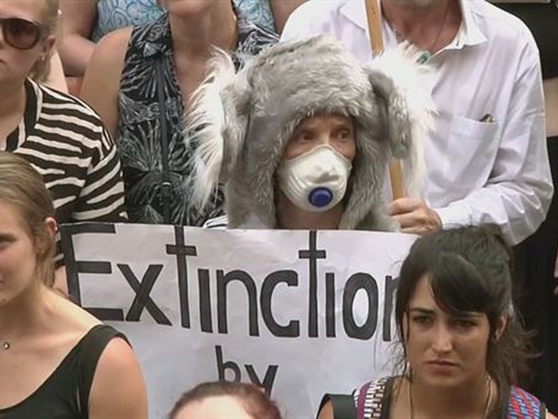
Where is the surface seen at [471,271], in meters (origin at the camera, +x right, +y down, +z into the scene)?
(0.39, 0.13, 6.14)

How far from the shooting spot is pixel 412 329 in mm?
6129

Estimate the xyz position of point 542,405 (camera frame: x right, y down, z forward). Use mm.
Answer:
(555, 413, 6325)

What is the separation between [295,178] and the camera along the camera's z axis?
273 inches

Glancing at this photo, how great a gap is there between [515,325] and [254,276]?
940 mm

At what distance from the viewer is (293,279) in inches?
282

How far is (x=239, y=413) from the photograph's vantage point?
206 inches

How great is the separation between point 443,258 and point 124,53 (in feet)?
7.93

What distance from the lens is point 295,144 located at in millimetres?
7004

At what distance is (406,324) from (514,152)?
1.94 m

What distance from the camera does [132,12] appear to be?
9.17 meters

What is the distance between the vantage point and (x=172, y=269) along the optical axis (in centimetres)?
723

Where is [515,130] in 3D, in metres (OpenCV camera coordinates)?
(0.64, -0.21, 8.09)

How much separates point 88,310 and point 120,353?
115 centimetres

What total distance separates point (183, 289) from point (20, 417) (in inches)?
50.4

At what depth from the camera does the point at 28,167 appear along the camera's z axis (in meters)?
6.41

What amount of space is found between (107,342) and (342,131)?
1.12 metres

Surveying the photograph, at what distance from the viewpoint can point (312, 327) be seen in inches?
282
